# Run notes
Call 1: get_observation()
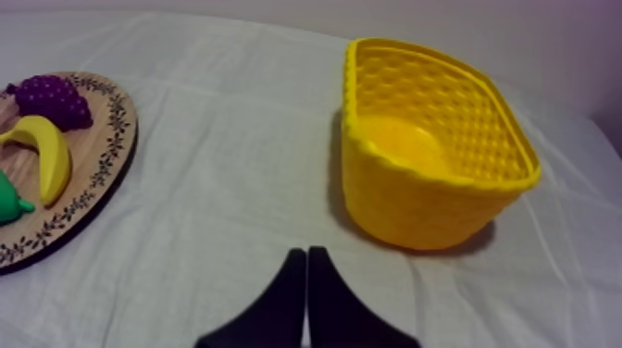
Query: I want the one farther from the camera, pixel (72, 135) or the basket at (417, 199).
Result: Pixel (72, 135), I'd say.
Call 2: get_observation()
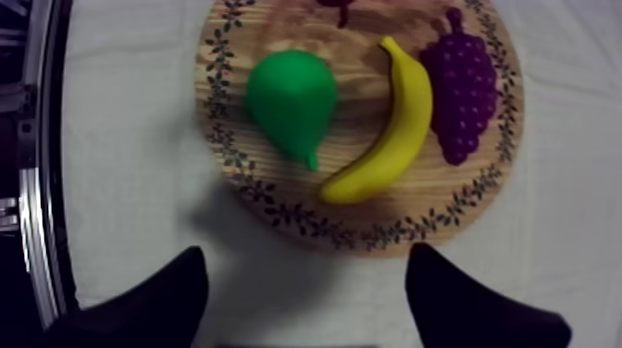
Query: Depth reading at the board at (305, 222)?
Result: Its depth is about 11.0 inches.
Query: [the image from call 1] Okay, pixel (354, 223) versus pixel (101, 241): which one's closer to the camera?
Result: That's pixel (101, 241).
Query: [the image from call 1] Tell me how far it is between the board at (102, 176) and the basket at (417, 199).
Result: Straight line: 10.7 inches.
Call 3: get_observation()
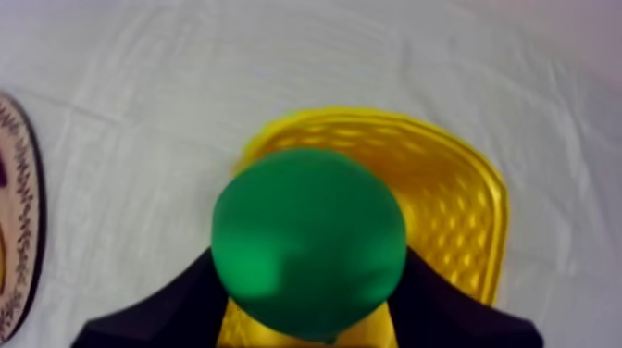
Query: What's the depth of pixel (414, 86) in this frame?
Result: Roughly 12.9 inches from the viewpoint.
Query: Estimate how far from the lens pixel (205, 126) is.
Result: The camera is 11.9 inches from pixel (205, 126).
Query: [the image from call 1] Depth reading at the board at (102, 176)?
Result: Depth: 11.2 inches.
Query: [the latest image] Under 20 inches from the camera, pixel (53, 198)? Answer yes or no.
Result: Yes
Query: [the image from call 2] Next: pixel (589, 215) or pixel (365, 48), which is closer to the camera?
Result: It's pixel (365, 48).
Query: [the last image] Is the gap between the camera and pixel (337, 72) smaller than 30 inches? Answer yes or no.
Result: Yes
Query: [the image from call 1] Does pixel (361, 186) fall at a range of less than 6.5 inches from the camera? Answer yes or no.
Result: No
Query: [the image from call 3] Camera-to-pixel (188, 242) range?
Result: Around 11.1 inches.
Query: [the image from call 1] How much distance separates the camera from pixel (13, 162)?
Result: The camera is 11.0 inches from pixel (13, 162).
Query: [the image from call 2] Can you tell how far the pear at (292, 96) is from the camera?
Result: The pear at (292, 96) sits about 9.3 inches away.
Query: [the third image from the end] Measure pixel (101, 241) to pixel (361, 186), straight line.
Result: My estimate is 8.6 inches.
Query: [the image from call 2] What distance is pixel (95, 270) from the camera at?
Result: It's roughly 10.4 inches from the lens.
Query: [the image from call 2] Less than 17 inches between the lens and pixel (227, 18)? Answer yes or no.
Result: Yes
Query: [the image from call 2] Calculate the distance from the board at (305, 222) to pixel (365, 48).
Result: Best guess: 6.1 inches.
